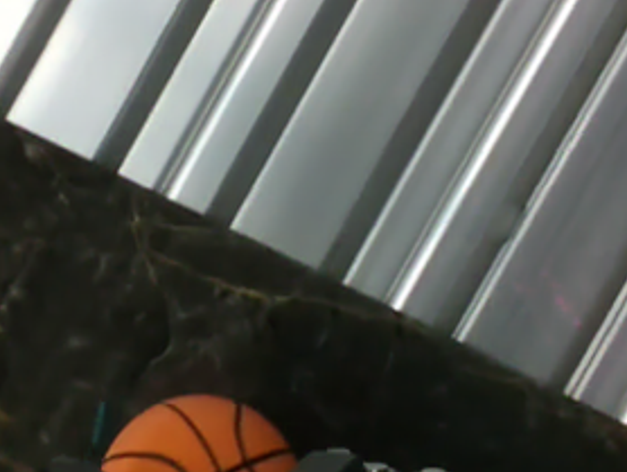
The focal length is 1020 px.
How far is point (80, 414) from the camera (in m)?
0.323
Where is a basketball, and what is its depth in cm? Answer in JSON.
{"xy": [197, 452], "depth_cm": 27.1}
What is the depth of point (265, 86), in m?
0.323
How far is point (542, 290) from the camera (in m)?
0.322
